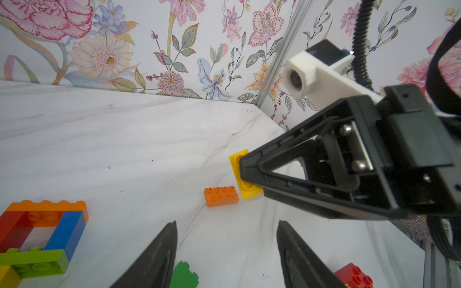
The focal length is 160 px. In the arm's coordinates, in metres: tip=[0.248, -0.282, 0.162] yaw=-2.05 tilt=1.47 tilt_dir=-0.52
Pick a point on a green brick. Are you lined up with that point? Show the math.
Green brick: pixel (184, 275)
Spot straight below the gripper: below the picture
Offset right in the picture ≈ -0.001 m
Offset up in the picture ≈ 0.024 m
Picture right, in the arm's axes = (cos(yaw), sin(yaw)) = (cos(-2.05), sin(-2.05)) = (-0.461, -0.887)
Picture up, in the arm's axes = (-sin(yaw), cos(yaw)) = (0.887, -0.461)
Move = offset right · picture right + offset up · picture up = -0.001 · (-0.461, -0.887) + 0.024 · (0.887, -0.461) = (0.022, -0.010) m
Target = tip + move = (0.248, -0.282) + (0.022, -0.010) = (0.270, -0.292) m
Distance to move = √(0.022² + (-0.010)²) = 0.024 m
Lined up (within 0.02 m)? 0.024 ≥ 0.02, so no
